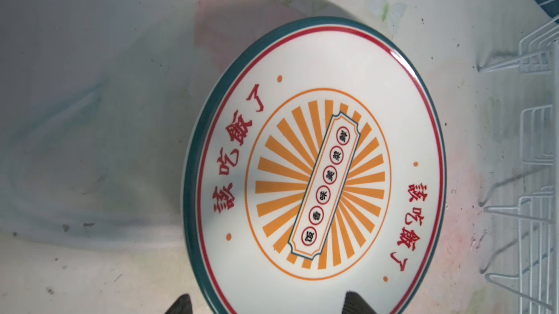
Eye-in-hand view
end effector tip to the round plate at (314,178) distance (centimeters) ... 8
